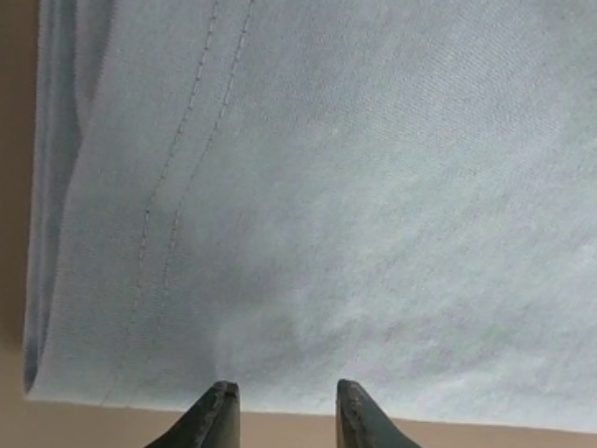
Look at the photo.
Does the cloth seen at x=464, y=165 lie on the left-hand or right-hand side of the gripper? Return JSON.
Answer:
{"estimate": "right"}
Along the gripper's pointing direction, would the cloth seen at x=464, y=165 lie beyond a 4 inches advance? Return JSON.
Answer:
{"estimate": false}
